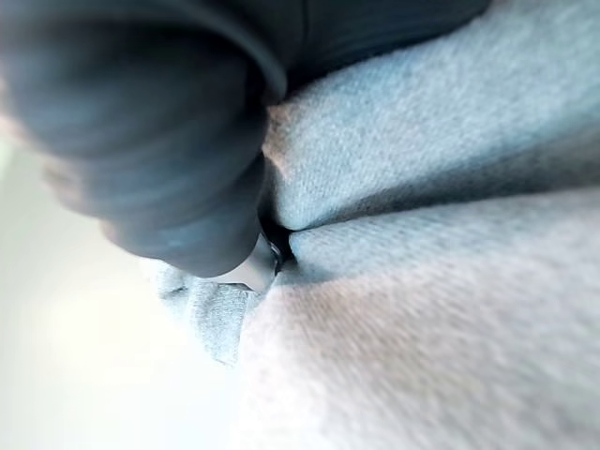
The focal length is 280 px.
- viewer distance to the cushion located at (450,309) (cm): 6.1
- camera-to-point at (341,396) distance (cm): 6.3
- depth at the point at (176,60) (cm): 4.2
